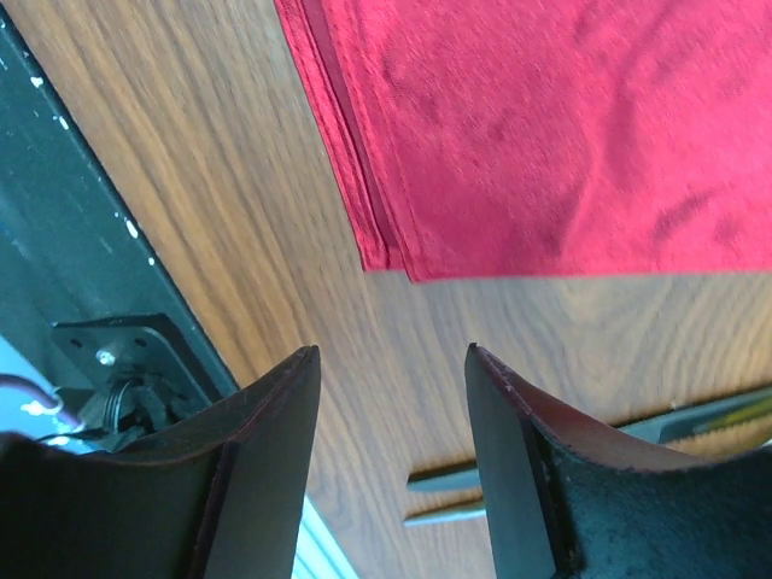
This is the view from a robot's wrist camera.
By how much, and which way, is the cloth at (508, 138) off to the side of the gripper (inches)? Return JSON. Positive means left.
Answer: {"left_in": -1.3}
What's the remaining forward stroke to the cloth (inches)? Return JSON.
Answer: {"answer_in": 1.5}
